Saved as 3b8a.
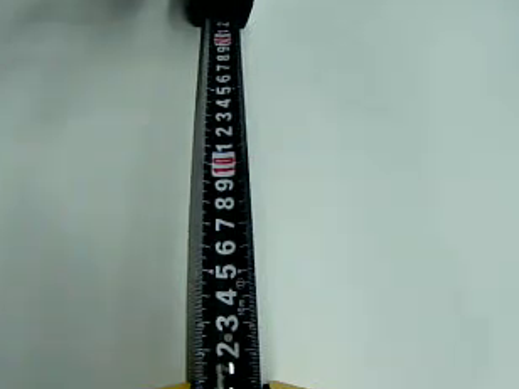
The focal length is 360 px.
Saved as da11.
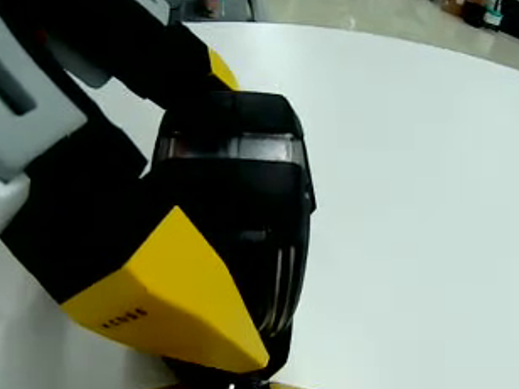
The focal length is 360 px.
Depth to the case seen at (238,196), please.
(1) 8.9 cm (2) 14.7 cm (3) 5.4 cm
(1)

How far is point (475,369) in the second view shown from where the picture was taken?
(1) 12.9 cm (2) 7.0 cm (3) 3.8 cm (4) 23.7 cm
(1)

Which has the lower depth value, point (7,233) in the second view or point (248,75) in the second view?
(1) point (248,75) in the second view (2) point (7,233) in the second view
(2)

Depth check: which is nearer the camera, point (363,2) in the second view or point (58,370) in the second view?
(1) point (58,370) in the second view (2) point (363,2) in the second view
(1)

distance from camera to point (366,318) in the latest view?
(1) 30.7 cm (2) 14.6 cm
(2)

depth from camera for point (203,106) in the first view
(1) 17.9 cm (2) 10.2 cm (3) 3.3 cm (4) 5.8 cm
(1)

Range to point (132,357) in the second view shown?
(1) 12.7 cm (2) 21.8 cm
(1)

